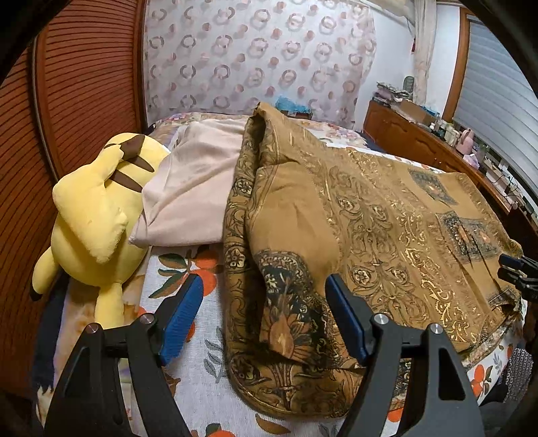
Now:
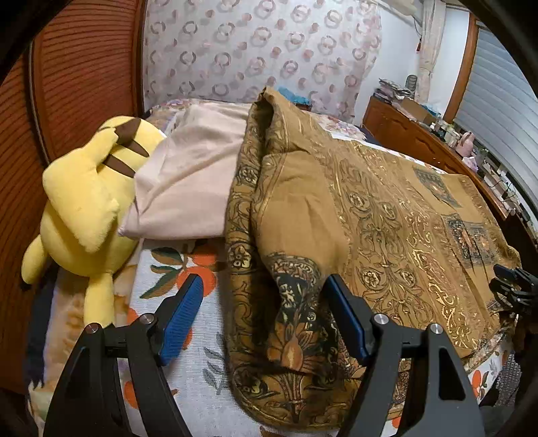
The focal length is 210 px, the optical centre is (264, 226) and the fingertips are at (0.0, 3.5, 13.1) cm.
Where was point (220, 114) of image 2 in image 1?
[218, 130]
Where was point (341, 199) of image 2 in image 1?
[330, 203]
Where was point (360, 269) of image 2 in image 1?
[351, 267]
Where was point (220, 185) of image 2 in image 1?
[219, 196]
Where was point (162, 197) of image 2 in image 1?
[167, 208]
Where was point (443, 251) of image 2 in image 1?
[437, 249]
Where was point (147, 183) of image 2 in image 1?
[153, 196]
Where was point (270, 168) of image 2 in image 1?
[262, 179]
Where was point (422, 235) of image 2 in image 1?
[415, 234]
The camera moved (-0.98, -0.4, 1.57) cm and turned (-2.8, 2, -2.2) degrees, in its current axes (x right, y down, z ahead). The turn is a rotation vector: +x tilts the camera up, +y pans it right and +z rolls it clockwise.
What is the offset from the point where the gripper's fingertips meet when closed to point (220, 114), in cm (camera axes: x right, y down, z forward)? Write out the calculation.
In image 1: (218, 130)
Lens distortion: too large to triangulate
Depth ≈ 21.9 cm
Right of the camera ≈ -5.3 cm
Down from the camera ≈ -13.4 cm
From the fingertips = (right, down, depth) - fingertips = (-5.3, -13.4, 21.9) - (0.0, 3.5, 13.1) = (-5.3, -16.9, 8.8) cm
Between the fingers? no
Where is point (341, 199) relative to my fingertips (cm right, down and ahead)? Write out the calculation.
In image 1: (330, 203)
Lens distortion: small
With the camera's turn undone = (330, 203) rotated by (2.8, -2, 2.2) degrees = (323, 195)
Disparity in x = 323 - 341 = -18 px
Pixels from centre = 323 - 264 = 59 px
Depth = (focal length · move right - pixels from centre · move ahead) / disparity = (210 · (-0.98) - 59 · 1.57) / (-18) = (-205.8 - 92.63) / (-18) = -298.43 / (-18) = 16.6 cm
Right of the camera ≈ 6.4 cm
Down from the camera ≈ -2.3 cm
From the fingertips = (right, down, depth) - fingertips = (6.4, -2.3, 16.6) - (0.0, 3.5, 13.1) = (6.4, -5.8, 3.5) cm
Between the fingers? no
